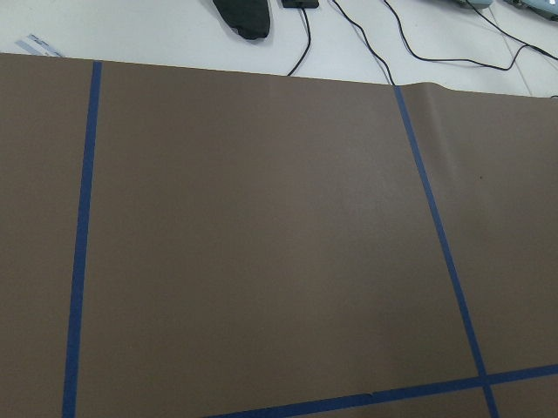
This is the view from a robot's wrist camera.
1. what is distance of the spot at column 454, row 16 to the camera
In centimetres, please.
88.8 cm
2. camera to the spot at column 299, row 138 distance pls
In centimetres, please.
50.4 cm
3. what depth is the spot at column 490, row 138 at
In centimetres, please.
58.7 cm
4. I want to know how far the spot at column 125, row 158 is from the camera. In centimetres, please.
43.6 cm
5. Checking: how far is the spot at column 52, row 312 from my camera right now? In centimetres, please.
35.7 cm
6. Camera-to-spot at column 182, row 260 range? In centimetres, please.
40.4 cm
